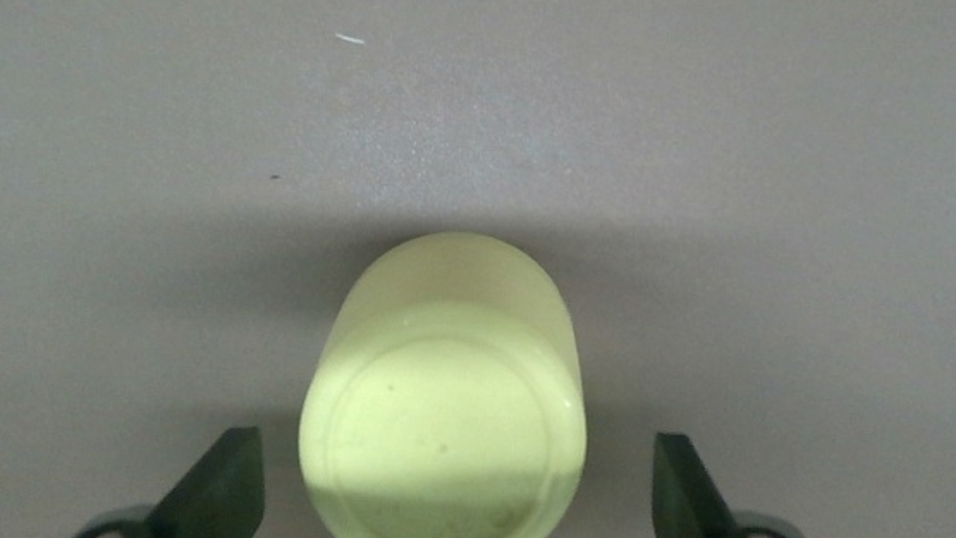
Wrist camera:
**Question:** Check whether the yellow cup sits less than 10 centimeters away from the jaw tips. Yes or no?
**Answer:** Yes.

